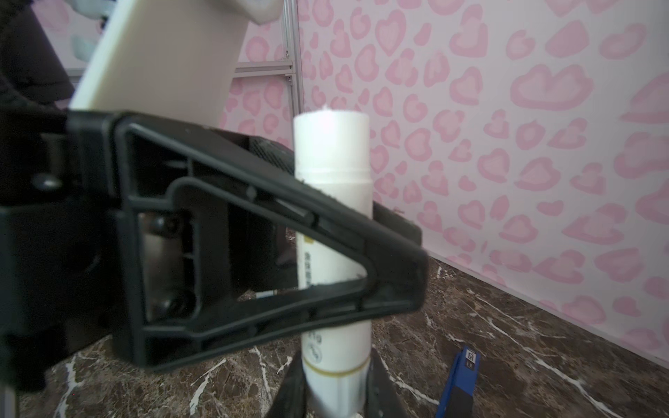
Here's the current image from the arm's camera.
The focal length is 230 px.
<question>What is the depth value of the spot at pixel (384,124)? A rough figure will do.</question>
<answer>594 mm</answer>
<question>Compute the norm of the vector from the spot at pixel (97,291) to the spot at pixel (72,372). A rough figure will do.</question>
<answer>542 mm</answer>
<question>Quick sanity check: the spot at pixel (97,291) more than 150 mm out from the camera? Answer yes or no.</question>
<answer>no</answer>
